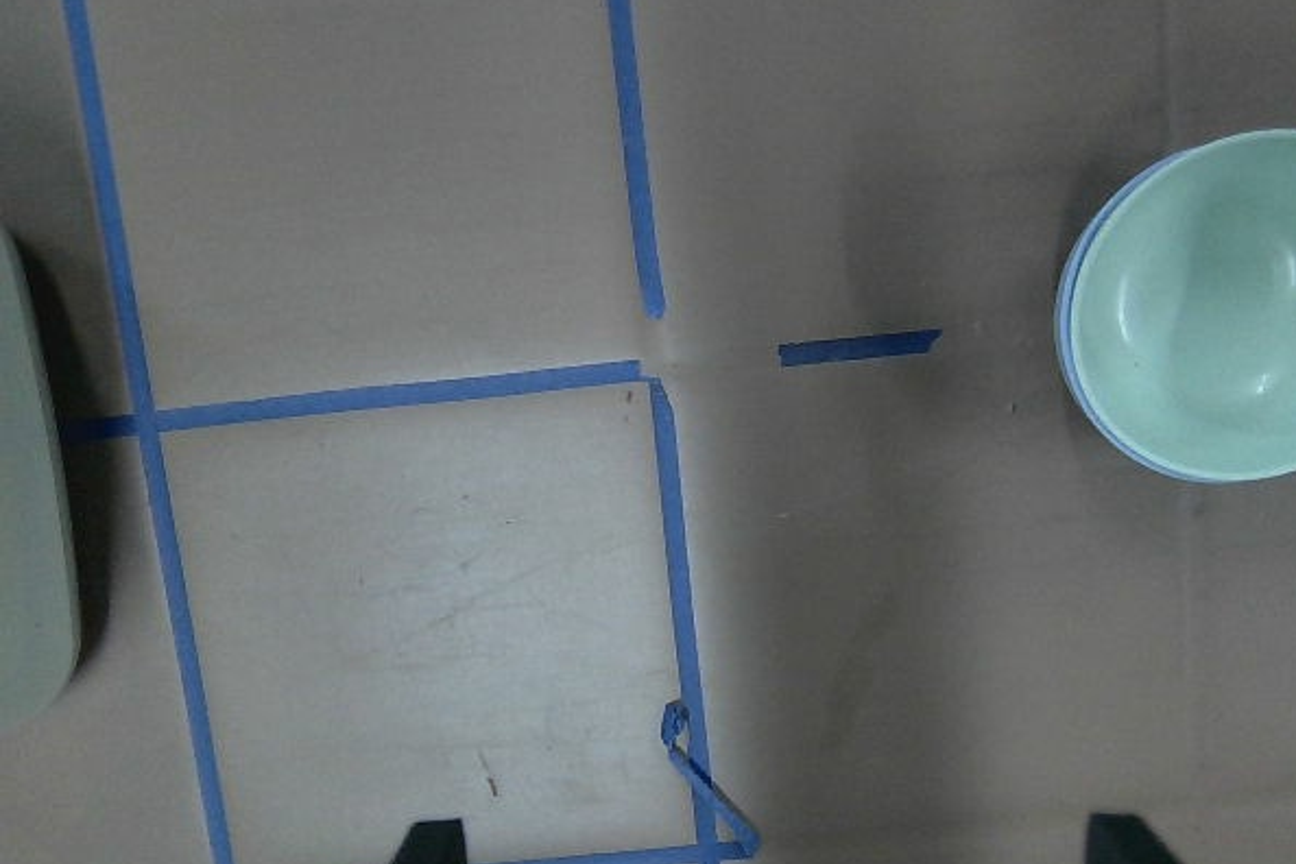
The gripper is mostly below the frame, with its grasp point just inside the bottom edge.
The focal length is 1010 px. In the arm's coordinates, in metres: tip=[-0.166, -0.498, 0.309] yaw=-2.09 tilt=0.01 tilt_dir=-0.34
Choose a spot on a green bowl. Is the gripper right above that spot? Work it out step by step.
Green bowl: at (1242, 295)
Going straight down, the gripper lands at: (737, 521)
Error right in the picture ≈ 0.219 m
Error up in the picture ≈ 0.096 m
Picture right, in the arm's axes = (cos(yaw), sin(yaw)) = (cos(-2.09), sin(-2.09)) = (-0.496, -0.868)
Picture up, in the arm's axes = (-sin(yaw), cos(yaw)) = (0.868, -0.496)
Move = error right × picture right + error up × picture up = 0.219 × (-0.496, -0.868) + 0.096 × (0.868, -0.496) = (-0.025, -0.238) m
Target = tip + move = (-0.166, -0.498) + (-0.025, -0.238) = (-0.191, -0.736) m
Distance to move = √((-0.025)² + (-0.238)²) = 0.239 m
Lined up (within 0.02 m)? 0.239 ≥ 0.02, so no
